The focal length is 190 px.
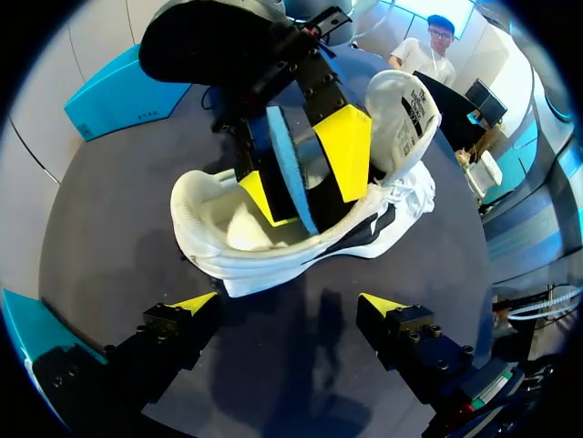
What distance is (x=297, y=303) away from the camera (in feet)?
0.594

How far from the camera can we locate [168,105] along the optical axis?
0.259 metres

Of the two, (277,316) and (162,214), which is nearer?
(277,316)

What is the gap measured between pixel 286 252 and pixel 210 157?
19.5cm

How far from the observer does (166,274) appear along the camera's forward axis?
0.577 ft

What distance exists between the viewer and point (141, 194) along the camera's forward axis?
20.7 cm

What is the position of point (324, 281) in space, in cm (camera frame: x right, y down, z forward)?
(3.6, 6.0, 19.2)

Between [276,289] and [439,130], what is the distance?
21.22 inches

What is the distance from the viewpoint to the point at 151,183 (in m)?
0.215

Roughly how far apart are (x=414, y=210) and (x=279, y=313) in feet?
0.595

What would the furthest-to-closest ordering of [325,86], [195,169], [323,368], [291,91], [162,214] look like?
[291,91], [195,169], [162,214], [323,368], [325,86]

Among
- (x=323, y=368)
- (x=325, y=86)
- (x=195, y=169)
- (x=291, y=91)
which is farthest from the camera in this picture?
(x=291, y=91)

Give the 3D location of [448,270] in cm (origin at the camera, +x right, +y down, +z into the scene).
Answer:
(23.6, 7.0, 20.8)

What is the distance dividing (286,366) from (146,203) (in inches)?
10.11

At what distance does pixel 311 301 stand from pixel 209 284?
10.5cm

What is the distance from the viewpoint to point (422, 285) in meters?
0.198

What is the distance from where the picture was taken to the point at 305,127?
277 mm

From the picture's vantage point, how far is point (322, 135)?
0.082m

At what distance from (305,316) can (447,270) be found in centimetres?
22.2

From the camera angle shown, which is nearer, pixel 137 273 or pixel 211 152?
pixel 137 273

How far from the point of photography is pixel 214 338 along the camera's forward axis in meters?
0.158

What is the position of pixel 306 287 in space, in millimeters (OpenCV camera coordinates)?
(17, 65, 188)
